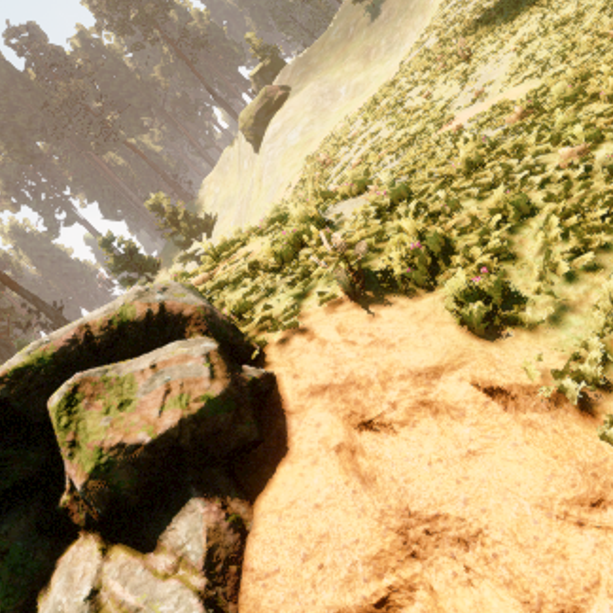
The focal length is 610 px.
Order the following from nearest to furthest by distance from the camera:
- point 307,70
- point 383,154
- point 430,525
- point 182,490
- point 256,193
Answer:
point 430,525, point 182,490, point 383,154, point 256,193, point 307,70

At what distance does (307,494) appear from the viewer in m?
5.21

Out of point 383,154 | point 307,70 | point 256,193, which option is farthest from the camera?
point 307,70

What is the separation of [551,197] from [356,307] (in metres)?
2.86

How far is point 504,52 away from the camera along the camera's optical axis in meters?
19.2

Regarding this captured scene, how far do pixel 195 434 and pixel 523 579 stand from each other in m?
2.88

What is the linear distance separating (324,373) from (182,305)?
1655 mm

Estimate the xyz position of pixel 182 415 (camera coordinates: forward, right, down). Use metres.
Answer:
(5.37, -1.06, 0.94)

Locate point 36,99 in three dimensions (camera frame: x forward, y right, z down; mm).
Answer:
(79451, -34107, -26565)

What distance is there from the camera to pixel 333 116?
139 feet

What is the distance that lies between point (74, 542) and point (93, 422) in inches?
45.7

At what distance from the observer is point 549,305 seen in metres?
5.81

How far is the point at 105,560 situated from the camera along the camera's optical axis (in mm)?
5281

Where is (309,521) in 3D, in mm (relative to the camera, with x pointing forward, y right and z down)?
(5036, 43, 1770)

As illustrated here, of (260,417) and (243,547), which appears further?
(260,417)

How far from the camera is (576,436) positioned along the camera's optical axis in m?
4.78

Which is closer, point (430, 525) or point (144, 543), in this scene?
point (430, 525)

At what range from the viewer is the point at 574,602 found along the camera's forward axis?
13.3 feet

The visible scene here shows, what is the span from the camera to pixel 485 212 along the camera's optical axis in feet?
23.7

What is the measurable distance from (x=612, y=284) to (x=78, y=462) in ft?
16.2

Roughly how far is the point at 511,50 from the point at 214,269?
1389 cm

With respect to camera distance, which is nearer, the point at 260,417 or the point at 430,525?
the point at 430,525

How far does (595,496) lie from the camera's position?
4.42 metres
